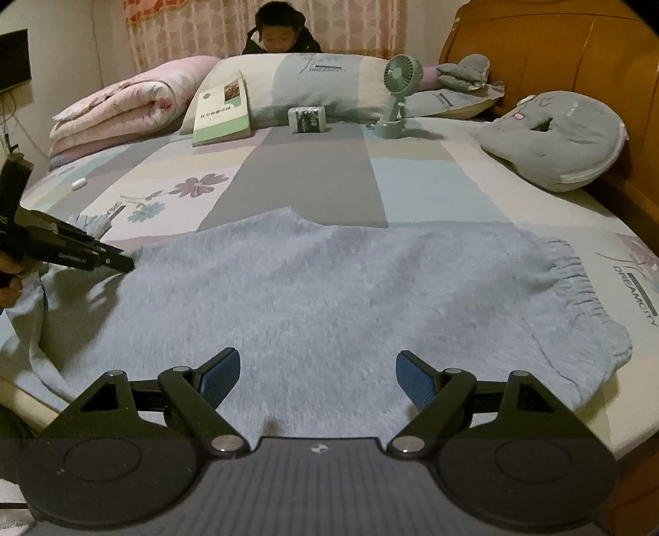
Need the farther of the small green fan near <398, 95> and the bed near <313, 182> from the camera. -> small green fan
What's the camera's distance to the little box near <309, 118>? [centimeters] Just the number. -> 65.9
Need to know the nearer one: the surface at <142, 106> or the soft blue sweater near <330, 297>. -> soft blue sweater near <330, 297>
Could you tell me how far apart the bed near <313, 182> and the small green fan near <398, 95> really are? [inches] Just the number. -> 13.5
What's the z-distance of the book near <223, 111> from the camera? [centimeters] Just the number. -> 73.0
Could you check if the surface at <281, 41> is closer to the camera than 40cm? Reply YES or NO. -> NO
